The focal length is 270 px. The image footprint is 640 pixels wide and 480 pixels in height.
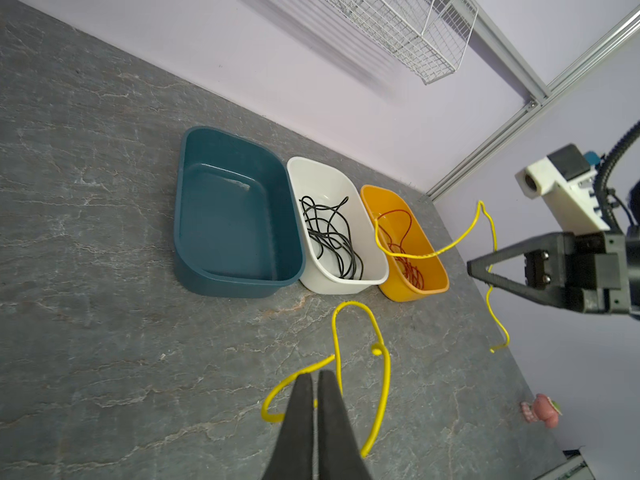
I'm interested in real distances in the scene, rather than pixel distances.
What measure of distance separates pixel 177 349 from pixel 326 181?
39.1 centimetres

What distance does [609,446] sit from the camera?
0.586 metres

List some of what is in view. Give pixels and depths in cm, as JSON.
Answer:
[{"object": "white bin", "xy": [339, 286], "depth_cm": 40.2}, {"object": "orange bin", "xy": [411, 293], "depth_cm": 48.9}]

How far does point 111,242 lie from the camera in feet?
0.982

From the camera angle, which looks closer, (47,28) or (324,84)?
(47,28)

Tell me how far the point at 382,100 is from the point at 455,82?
19.4 centimetres

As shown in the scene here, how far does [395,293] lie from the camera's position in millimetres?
504

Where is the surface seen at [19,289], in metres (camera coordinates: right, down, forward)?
(-0.275, 0.042, 0.236)

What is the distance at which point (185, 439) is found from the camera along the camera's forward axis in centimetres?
24.9

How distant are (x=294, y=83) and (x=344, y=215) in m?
0.323

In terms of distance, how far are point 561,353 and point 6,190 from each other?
1.019 meters

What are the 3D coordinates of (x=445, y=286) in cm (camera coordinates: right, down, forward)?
(24.8, 8.6, 55.0)

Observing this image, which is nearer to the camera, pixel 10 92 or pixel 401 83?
pixel 10 92

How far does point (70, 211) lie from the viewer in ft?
0.959

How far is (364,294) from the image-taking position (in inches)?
19.69

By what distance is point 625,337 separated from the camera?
0.591 meters

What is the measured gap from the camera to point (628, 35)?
0.664 metres

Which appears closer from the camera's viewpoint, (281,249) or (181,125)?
(281,249)
